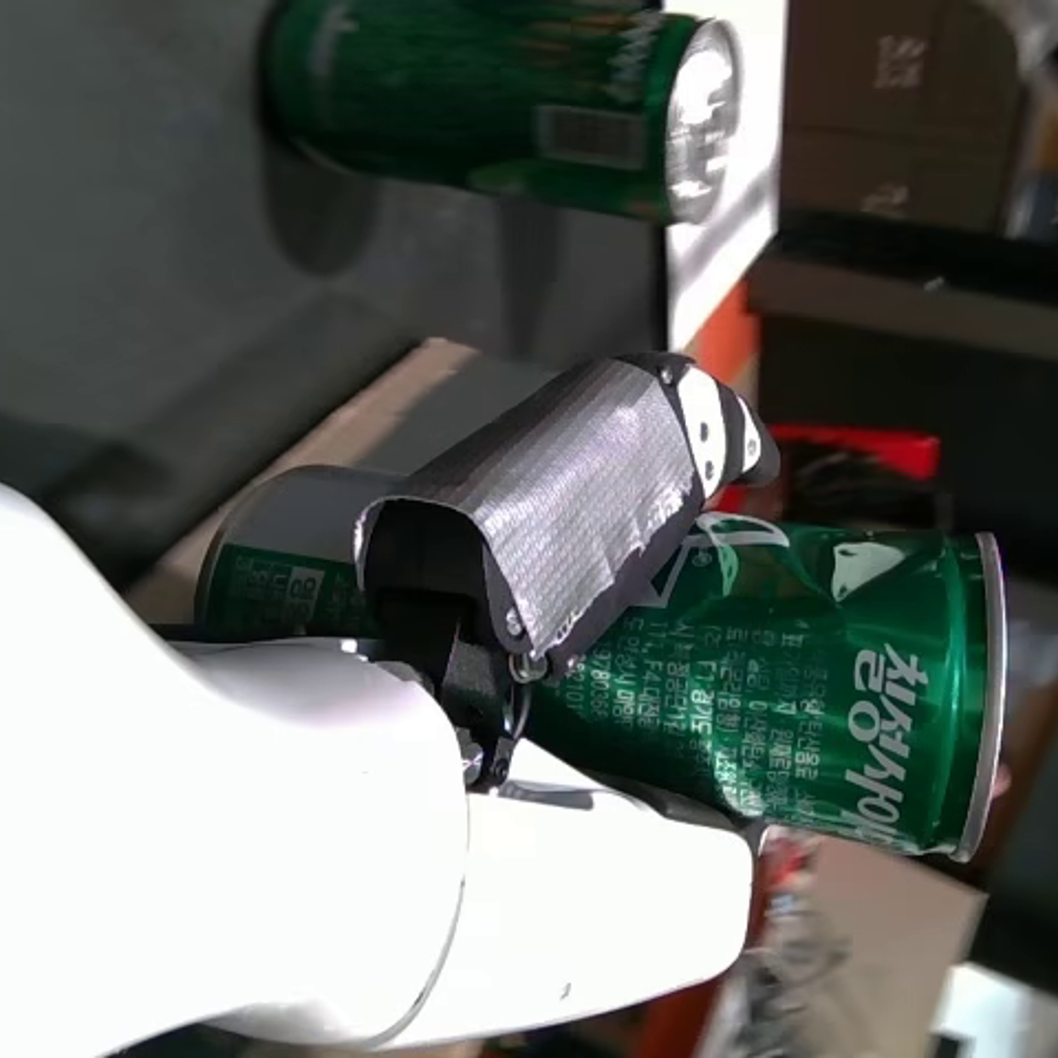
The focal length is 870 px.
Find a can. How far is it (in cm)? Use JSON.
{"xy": [585, 104], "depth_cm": 20.6}
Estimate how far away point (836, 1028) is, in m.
1.655
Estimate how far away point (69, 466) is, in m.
0.220
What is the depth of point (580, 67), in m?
0.205
